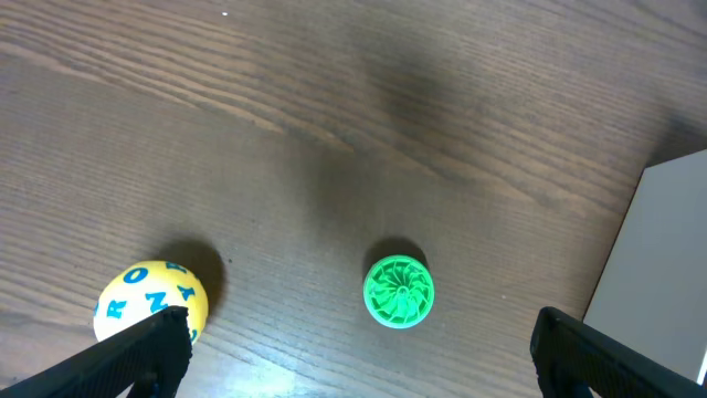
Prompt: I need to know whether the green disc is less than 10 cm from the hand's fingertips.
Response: no

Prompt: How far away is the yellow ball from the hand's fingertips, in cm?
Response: 17.5 cm

